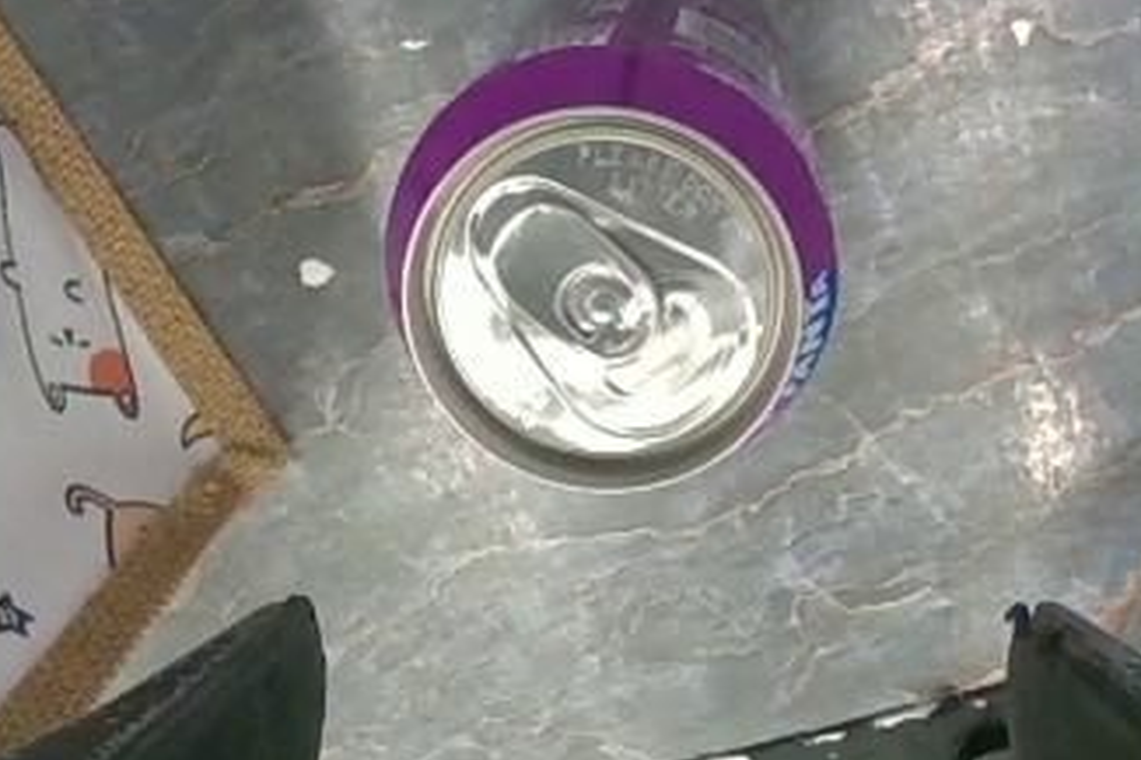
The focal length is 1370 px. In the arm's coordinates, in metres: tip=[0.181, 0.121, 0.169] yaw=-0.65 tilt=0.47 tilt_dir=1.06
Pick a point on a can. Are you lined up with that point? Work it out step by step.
Can: at (614, 281)
Going straight down, the gripper lands at: (687, 468)
Offset right in the image ≈ -0.009 m
Offset up in the image ≈ 0.028 m
Image right, in the arm's axes = (cos(yaw), sin(yaw)) = (cos(-0.65), sin(-0.65)) = (0.796, -0.605)
Image up, in the arm's axes = (-sin(yaw), cos(yaw)) = (0.605, 0.796)
Move = offset right * image right + offset up * image up = -0.009 * (0.796, -0.605) + 0.028 * (0.605, 0.796) = (0.010, 0.028) m
New position = tip + move = (0.181, 0.121) + (0.010, 0.028) = (0.191, 0.149) m
Length of the move = sqrt(0.010^2 + 0.028^2) = 0.030 m
Lined up (within 0.02 m)? 0.030 >= 0.02, so no
